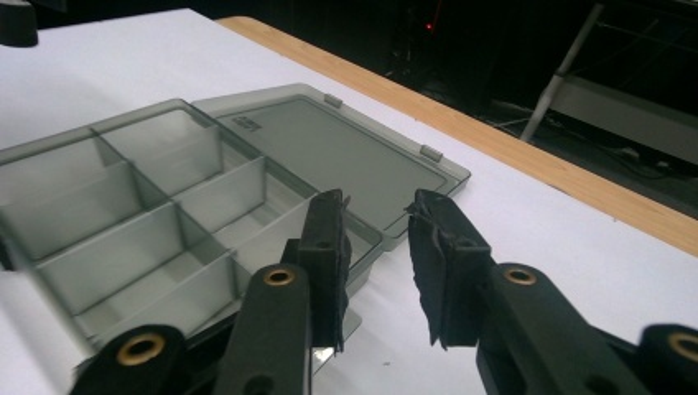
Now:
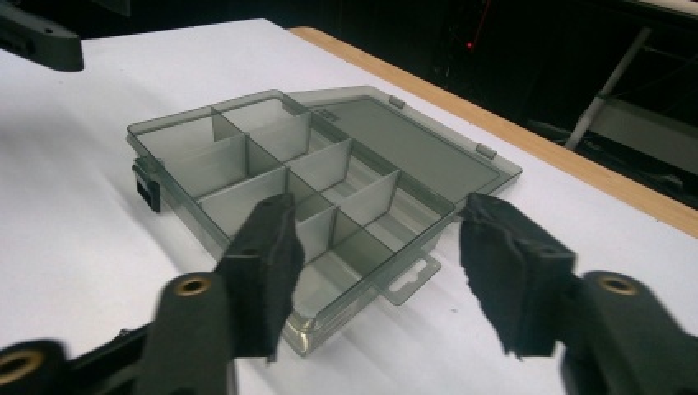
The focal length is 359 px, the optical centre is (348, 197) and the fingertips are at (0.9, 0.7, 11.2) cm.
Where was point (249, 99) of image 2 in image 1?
[143, 113]
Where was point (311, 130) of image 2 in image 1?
[223, 146]
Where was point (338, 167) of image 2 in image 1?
[252, 190]
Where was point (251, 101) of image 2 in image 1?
[145, 115]
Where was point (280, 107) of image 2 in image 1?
[188, 119]
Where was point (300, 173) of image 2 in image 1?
[191, 209]
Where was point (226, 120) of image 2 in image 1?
[107, 144]
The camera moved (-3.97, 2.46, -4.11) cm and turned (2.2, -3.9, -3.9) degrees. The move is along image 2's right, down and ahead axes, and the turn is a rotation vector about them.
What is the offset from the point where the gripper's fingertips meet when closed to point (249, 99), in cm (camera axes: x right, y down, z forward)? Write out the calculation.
Same point in image 1: (143, 113)
Lens distortion: small
Corrected for the turn = (143, 113) rotated by (-2.2, 3.9, 3.9) degrees = (181, 118)
Disparity in x = 181 − 249 = -68 px
Pixels from centre = 181 − 348 = -167 px
Depth = (focal length × move right − pixels from centre × move ahead) ÷ disparity = (359 × (-3.97) − (-167) × (-4.11)) ÷ (-68) = (-1425.23 − 686.37) ÷ (-68) = -2111.6 ÷ (-68) = 31.1 cm
Right of the camera = (x − centre x) × depth ÷ focal length = (249 − 348) × 31.1 ÷ 359 = -8.6 cm
Down from the camera = (y − centre y) × depth ÷ focal length = (99 − 197) × 31.1 ÷ 359 = -8.5 cm
From the fingertips = (right, down, depth) − fingertips = (-8.6, -8.5, 31.1) − (0.9, 0.7, 11.2) = (-9.5, -9.2, 19.9) cm
Between the fingers? no
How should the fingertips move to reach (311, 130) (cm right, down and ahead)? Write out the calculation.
Same point in image 1: (223, 146)
Lens distortion: small
Corrected for the turn = (223, 146) rotated by (-2.2, 3.9, 3.9) degrees = (254, 154)
Disparity in x = 254 − 311 = -57 px
Pixels from centre = 254 − 348 = -94 px
Depth = (focal length × move right − pixels from centre × move ahead) ÷ disparity = (359 × (-3.97) − (-94) × (-4.11)) ÷ (-57) = (-1425.23 − 386.34) ÷ (-57) = -1811.57 ÷ (-57) = 31.8 cm
Right of the camera = (x − centre x) × depth ÷ focal length = (311 − 348) × 31.8 ÷ 359 = -3.3 cm
Down from the camera = (y − centre y) × depth ÷ focal length = (130 − 197) × 31.8 ÷ 359 = -5.9 cm
From the fingertips = (right, down, depth) − fingertips = (-3.3, -5.9, 31.8) − (0.9, 0.7, 11.2) = (-4.2, -6.6, 20.6) cm
Between the fingers? no
